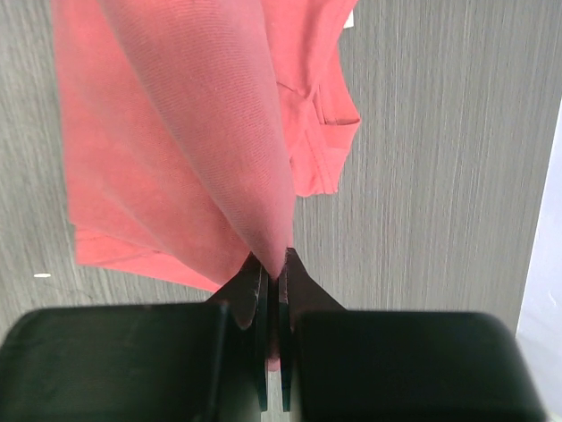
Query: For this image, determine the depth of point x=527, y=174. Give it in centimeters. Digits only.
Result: 46.7
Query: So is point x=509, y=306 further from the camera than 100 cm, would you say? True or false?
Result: False
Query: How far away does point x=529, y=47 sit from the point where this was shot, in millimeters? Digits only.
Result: 403
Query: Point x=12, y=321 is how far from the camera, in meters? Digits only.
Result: 0.229
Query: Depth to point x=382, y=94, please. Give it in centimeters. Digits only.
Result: 32.2
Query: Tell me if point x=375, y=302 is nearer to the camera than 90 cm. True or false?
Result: True
